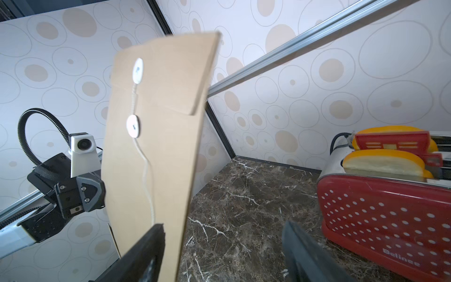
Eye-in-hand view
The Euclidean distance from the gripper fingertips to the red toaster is 12.2 in.
